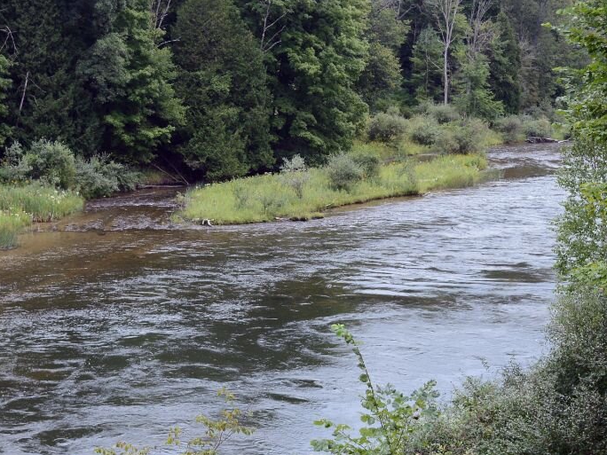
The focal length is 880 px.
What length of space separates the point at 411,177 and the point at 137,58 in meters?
14.2

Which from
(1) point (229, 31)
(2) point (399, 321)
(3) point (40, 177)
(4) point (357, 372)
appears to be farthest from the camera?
(1) point (229, 31)

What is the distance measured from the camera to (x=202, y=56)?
4390 centimetres

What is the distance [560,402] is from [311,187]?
2732cm

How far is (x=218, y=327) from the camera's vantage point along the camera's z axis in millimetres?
17278

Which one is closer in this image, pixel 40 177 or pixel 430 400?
pixel 430 400

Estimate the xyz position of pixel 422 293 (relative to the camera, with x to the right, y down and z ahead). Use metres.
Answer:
(2.60, 1.41, 19.72)

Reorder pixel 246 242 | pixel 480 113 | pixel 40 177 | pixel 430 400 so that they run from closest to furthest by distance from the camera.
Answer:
pixel 430 400
pixel 246 242
pixel 40 177
pixel 480 113

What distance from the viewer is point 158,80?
4157 cm

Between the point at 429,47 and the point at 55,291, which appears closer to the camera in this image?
the point at 55,291

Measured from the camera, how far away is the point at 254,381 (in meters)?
13.9

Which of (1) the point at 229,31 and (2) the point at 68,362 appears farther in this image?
(1) the point at 229,31

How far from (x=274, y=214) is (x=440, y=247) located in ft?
27.5

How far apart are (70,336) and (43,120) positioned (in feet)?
75.2

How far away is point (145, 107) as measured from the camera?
41.2m

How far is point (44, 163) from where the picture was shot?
34.3 meters

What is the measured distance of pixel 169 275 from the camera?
72.7 ft

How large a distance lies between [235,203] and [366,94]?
31484 millimetres

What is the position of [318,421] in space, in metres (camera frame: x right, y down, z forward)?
(0.10, 1.39, 6.52)

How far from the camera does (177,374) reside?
14394 millimetres

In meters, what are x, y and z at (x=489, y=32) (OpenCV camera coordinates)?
(15.56, -16.44, 74.04)

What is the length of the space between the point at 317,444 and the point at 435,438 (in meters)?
3.57

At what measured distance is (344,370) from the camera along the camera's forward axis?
579 inches
